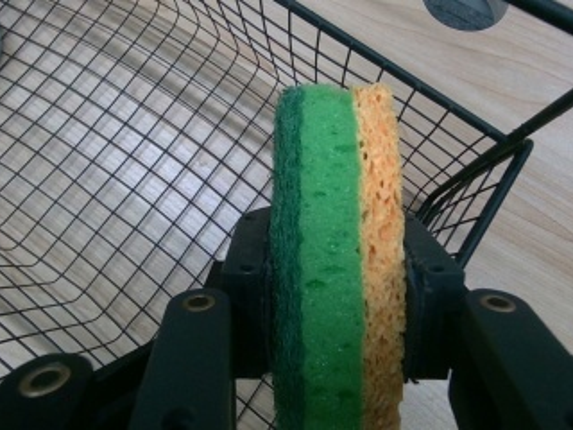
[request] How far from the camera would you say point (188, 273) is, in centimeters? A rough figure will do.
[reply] roughly 18 cm
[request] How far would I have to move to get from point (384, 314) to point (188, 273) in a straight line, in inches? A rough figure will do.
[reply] roughly 5 in
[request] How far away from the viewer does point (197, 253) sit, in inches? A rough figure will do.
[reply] roughly 7 in
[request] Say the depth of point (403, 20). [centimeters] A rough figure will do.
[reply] roughly 22 cm
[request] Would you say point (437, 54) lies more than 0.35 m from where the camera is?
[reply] no
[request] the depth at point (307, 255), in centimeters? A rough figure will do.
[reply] roughly 7 cm
